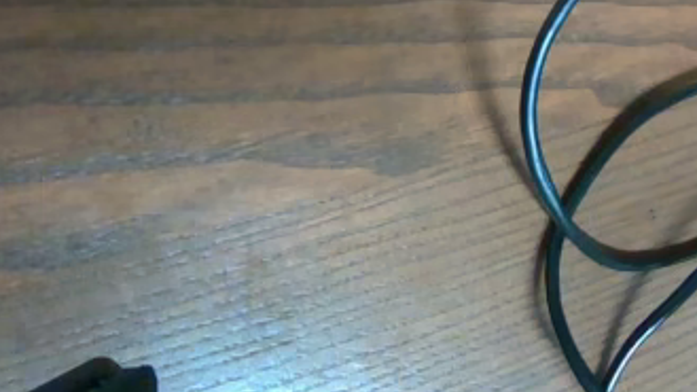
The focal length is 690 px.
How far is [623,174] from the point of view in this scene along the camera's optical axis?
0.717 ft

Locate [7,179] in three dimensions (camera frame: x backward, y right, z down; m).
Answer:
(-0.166, -0.073, -0.004)

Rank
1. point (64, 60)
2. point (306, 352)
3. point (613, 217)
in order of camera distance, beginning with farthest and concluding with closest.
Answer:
point (613, 217), point (306, 352), point (64, 60)

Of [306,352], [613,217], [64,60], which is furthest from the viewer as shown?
[613,217]

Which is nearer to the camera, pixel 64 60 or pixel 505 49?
pixel 64 60

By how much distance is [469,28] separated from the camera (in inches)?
7.81

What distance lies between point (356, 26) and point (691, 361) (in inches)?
6.52

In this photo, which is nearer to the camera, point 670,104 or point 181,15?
point 181,15

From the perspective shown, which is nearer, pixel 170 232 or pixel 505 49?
pixel 170 232

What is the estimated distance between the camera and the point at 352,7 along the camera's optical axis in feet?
0.61

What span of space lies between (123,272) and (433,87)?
0.09 m

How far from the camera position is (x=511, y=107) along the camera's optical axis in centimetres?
20.4

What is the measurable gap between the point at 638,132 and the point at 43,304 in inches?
7.01

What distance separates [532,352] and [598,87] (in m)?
0.09

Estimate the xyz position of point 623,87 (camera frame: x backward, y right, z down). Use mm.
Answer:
(-217, 92, -36)

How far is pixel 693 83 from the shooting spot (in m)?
0.23

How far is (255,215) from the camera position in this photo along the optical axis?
0.18 meters

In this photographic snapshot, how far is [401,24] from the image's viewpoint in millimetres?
192

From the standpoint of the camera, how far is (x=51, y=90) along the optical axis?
16.7cm

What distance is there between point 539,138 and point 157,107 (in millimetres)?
109

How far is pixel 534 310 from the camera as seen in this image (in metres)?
0.21

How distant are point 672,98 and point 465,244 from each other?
93 millimetres

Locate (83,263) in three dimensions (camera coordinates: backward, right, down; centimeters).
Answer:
(-17.1, -5.9, 1.5)
